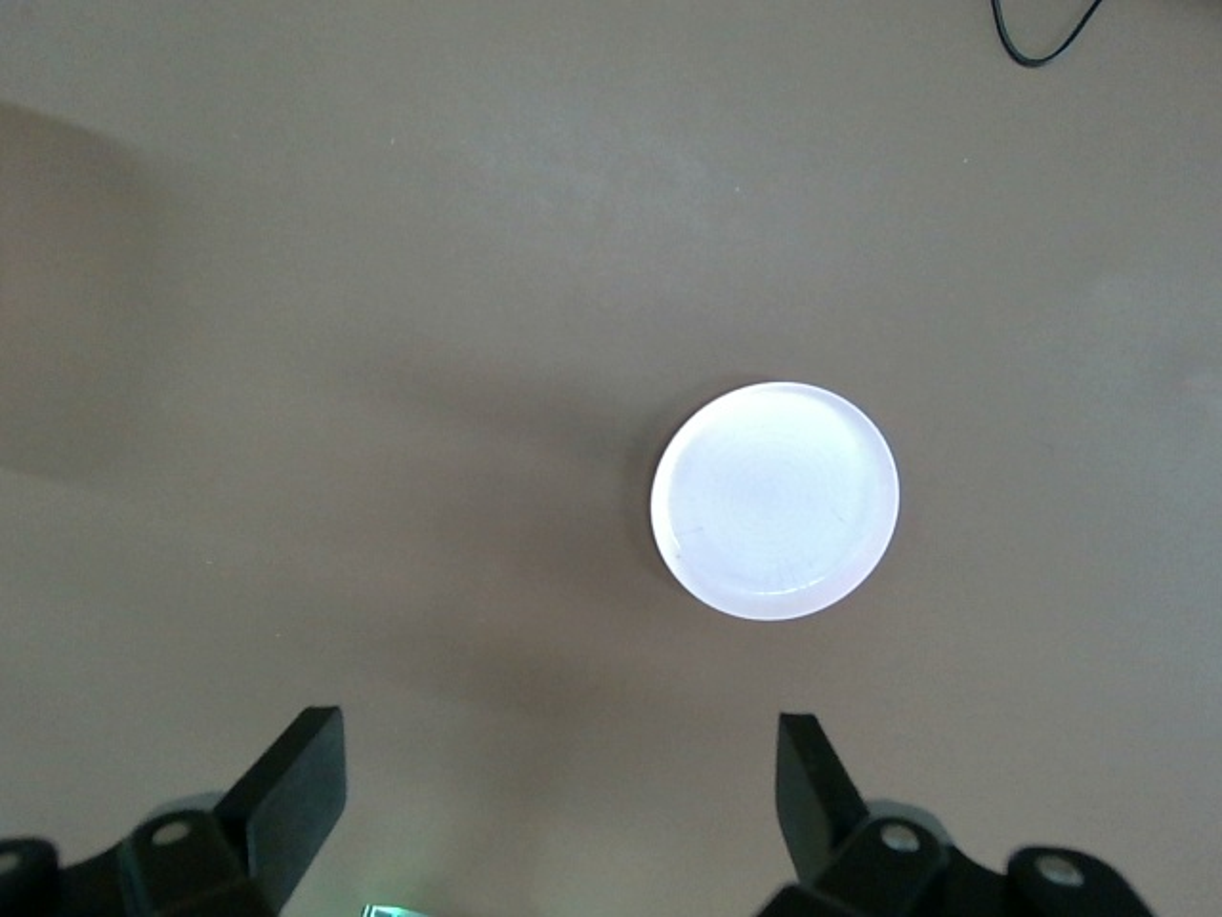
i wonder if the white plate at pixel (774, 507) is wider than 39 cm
no
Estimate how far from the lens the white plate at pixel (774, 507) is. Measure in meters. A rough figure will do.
0.56 m
